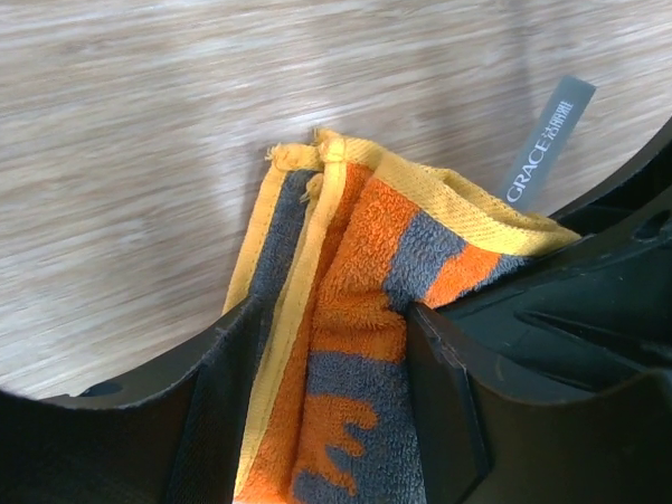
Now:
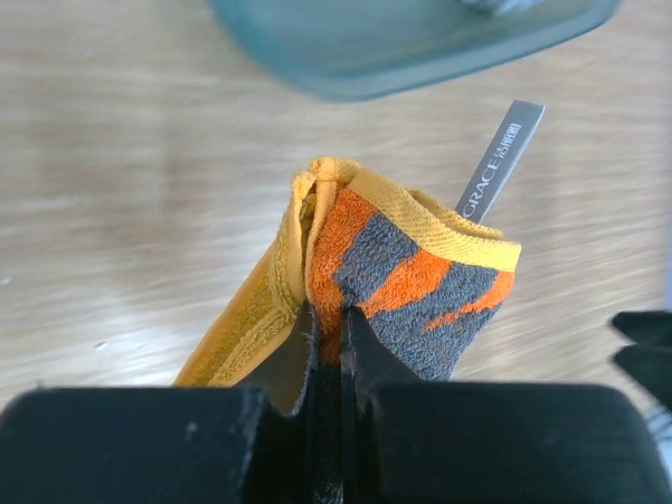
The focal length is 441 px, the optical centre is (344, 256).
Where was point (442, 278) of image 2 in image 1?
moved
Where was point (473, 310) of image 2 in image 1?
moved
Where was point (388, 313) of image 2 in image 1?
moved
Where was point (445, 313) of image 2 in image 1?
moved
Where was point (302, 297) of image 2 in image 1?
moved
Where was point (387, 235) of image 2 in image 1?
moved
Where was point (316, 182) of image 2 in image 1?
moved
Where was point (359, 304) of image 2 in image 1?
moved
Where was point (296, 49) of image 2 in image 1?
out of view
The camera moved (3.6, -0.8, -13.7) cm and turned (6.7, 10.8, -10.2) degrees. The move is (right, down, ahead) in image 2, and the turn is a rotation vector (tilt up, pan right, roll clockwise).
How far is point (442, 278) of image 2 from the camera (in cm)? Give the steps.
In image 1: it moved, so can't triangulate
Depth: about 13.8 cm
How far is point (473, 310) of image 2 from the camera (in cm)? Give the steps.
In image 1: it moved, so can't triangulate
Depth: about 14.7 cm
